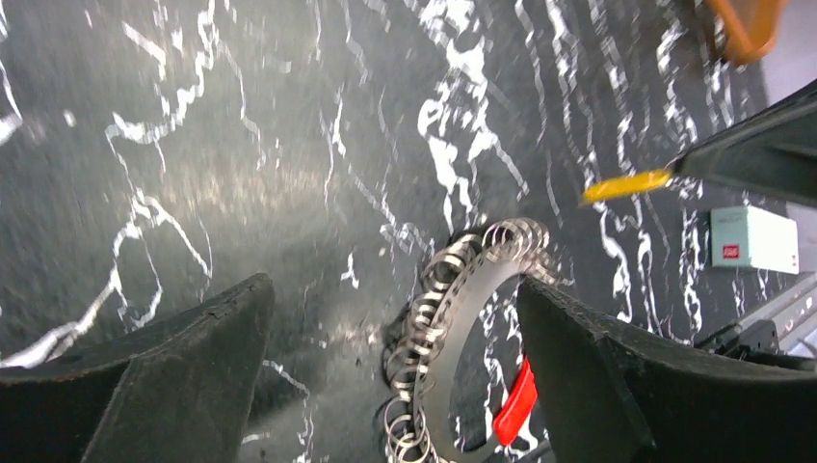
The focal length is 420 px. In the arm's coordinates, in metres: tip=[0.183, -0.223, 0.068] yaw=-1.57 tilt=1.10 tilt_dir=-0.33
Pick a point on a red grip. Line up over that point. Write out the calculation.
Red grip: pixel (509, 422)
Where the gripper would land: (332, 285)
Offset right in the image ≈ 0.111 m
Offset up in the image ≈ -0.079 m
Image right, in the arm's axes = (cos(yaw), sin(yaw)) = (cos(-1.57), sin(-1.57)) = (0.001, -1.000)
Image up, in the arm's axes = (-sin(yaw), cos(yaw)) = (1.000, 0.001)
Move = offset right · image right + offset up · image up = 0.111 · (0.001, -1.000) + (-0.079) · (1.000, 0.001) = (-0.079, -0.111) m
New position = tip + move = (0.183, -0.223) + (-0.079, -0.111) = (0.104, -0.334) m
Length of the move = √((-0.079)² + (-0.111)²) = 0.136 m
Lined up already (within 0.02 m)? 0.136 ≥ 0.02, so no
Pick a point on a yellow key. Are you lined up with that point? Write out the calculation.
Yellow key: pixel (619, 187)
Where the gripper would land: (332, 285)
Offset right in the image ≈ 0.153 m
Offset up in the image ≈ 0.056 m
Image right, in the arm's axes = (cos(yaw), sin(yaw)) = (cos(-1.57), sin(-1.57)) = (0.001, -1.000)
Image up, in the arm's axes = (-sin(yaw), cos(yaw)) = (1.000, 0.001)
Move = offset right · image right + offset up · image up = 0.153 · (0.001, -1.000) + 0.056 · (1.000, 0.001) = (0.056, -0.153) m
New position = tip + move = (0.183, -0.223) + (0.056, -0.153) = (0.239, -0.376) m
Length of the move = √(0.056² + (-0.153)²) = 0.163 m
Lined up (within 0.02 m)? 0.163 ≥ 0.02, so no
